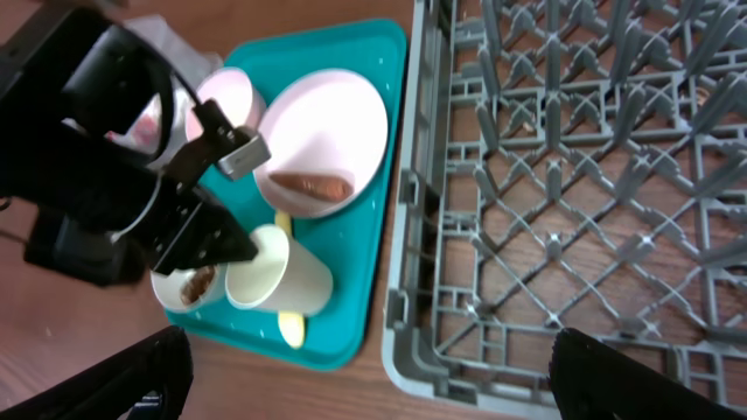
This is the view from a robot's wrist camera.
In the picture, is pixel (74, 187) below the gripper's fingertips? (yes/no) no
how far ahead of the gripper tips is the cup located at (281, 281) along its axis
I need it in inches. 7.7 inches
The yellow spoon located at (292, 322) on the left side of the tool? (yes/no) yes
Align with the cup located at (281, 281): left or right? left
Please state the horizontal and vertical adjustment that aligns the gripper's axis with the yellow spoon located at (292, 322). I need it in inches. left 3.4 inches / down 8.5 inches
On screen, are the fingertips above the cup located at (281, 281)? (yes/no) no
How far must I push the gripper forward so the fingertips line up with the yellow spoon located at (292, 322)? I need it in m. 0.254 metres
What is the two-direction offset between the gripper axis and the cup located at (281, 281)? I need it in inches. left 3.0 inches / down 4.8 inches
